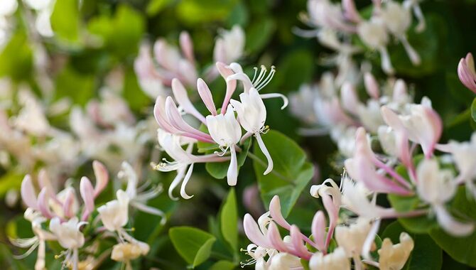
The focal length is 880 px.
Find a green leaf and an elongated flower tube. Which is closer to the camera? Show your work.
Green leaf: pixel (282, 170), depth ≈ 38.2 cm
Elongated flower tube: pixel (253, 119), depth ≈ 33.0 cm
Comparison: 33.0 < 38.2
Closer: elongated flower tube
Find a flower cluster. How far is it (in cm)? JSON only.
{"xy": [212, 123], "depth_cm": 32.8}
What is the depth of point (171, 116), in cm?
33.7
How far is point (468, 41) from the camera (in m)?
0.506
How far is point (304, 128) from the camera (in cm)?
50.7
